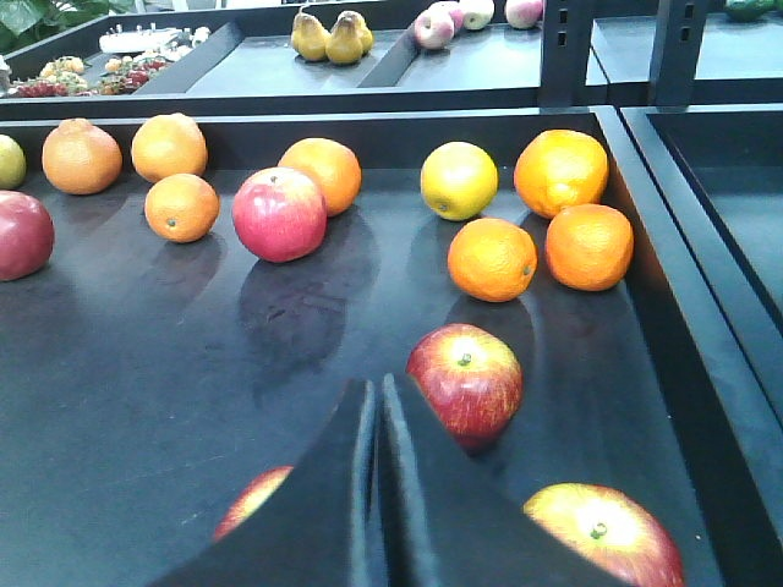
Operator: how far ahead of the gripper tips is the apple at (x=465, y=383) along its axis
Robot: 20.4 cm.
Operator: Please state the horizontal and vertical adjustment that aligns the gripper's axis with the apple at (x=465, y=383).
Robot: Right: 5.5 cm, down: 12.2 cm.
